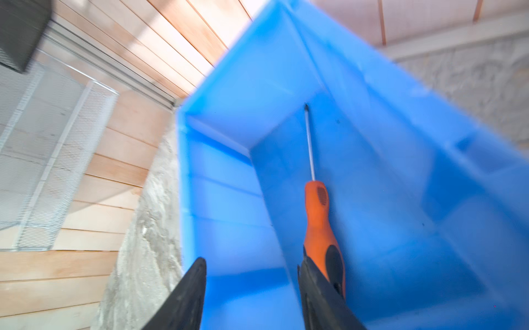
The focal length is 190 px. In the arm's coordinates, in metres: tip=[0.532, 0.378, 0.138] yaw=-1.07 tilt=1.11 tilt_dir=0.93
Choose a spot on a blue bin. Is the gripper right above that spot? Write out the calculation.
Blue bin: pixel (438, 245)
Where the gripper would land: (326, 265)
Error right in the image ~ 0.080 m
Error up in the image ~ 0.010 m
Image right, in the arm's axes = (cos(yaw), sin(yaw)) = (cos(-1.07), sin(-1.07)) = (0.480, -0.877)
Image up, in the arm's axes = (-sin(yaw), cos(yaw)) = (0.877, 0.480)
Move = error right * image right + error up * image up = 0.080 * (0.480, -0.877) + 0.010 * (0.877, 0.480) = (0.047, -0.065) m
Goal = tip + move = (0.532, 0.378) + (0.047, -0.065) = (0.579, 0.313) m
Length of the move = sqrt(0.047**2 + (-0.065)**2) = 0.080 m
Lined up (within 0.02 m)? 0.080 >= 0.02, so no
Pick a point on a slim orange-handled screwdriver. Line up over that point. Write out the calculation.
Slim orange-handled screwdriver: pixel (320, 244)
Where the gripper would land: (326, 265)
Error right in the image ~ 0.005 m, after correcting for the viewing angle (in raw pixels, the point is left of the landing spot)
Error up in the image ~ 0.015 m
Image right, in the arm's axes = (cos(yaw), sin(yaw)) = (cos(-1.07), sin(-1.07)) = (0.480, -0.877)
Image up, in the arm's axes = (-sin(yaw), cos(yaw)) = (0.877, 0.480)
Move = error right * image right + error up * image up = 0.005 * (0.480, -0.877) + 0.015 * (0.877, 0.480) = (0.016, 0.003) m
Goal = tip + move = (0.532, 0.378) + (0.016, 0.003) = (0.548, 0.381) m
Length of the move = sqrt(0.016**2 + 0.003**2) = 0.016 m
Lined up before moving (within 0.02 m)? 0.016 < 0.02, so yes
